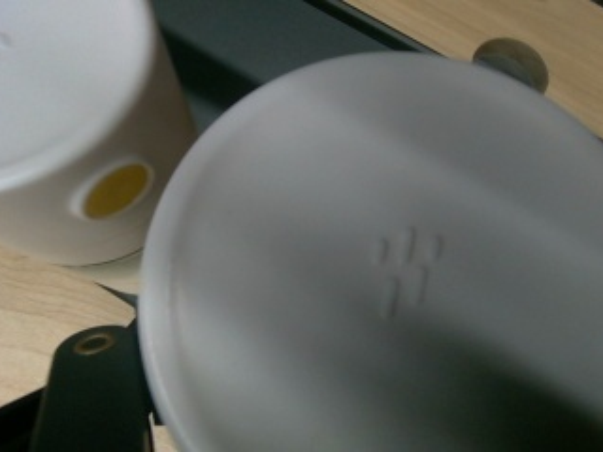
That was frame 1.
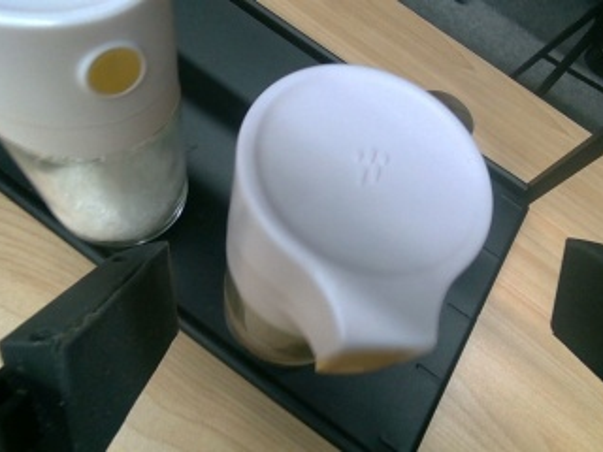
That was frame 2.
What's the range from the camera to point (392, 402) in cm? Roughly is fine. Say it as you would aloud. Twenty-five centimetres.
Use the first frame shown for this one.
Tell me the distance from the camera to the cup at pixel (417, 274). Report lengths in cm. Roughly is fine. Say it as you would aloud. Seven centimetres.
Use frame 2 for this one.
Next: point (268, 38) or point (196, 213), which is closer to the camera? Point (196, 213).
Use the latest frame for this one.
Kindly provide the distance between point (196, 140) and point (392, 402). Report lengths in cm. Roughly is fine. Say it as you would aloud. Twenty-two centimetres.
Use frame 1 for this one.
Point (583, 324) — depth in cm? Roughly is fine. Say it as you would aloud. Six centimetres.
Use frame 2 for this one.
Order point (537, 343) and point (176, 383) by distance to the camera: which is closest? Point (176, 383).
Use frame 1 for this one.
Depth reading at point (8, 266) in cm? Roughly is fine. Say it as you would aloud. Twenty-six centimetres.
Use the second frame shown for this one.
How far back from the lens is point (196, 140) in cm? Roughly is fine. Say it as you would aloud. Thirty centimetres.
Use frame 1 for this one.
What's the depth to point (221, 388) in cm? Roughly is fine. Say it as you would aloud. Six centimetres.
